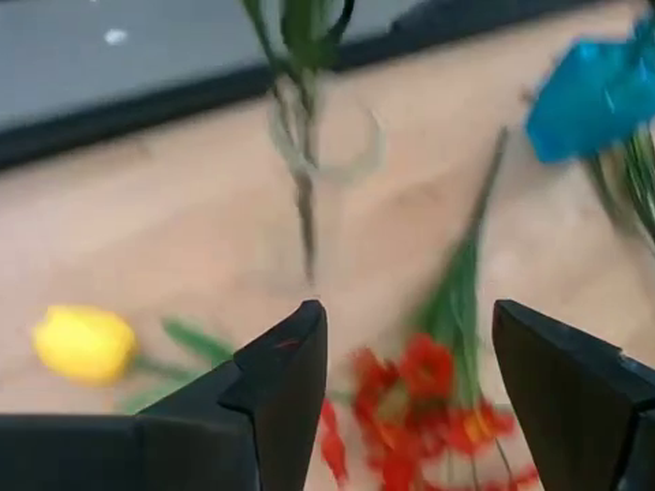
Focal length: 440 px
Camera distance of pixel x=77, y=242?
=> About 282 mm.
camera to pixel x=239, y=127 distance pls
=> The depth is 333 mm.
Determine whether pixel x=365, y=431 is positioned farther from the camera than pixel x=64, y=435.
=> Yes
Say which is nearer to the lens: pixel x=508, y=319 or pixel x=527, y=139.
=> The closer one is pixel x=508, y=319.
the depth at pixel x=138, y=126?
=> About 314 mm from the camera.
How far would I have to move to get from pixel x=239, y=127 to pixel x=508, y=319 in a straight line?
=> Just about 281 mm.
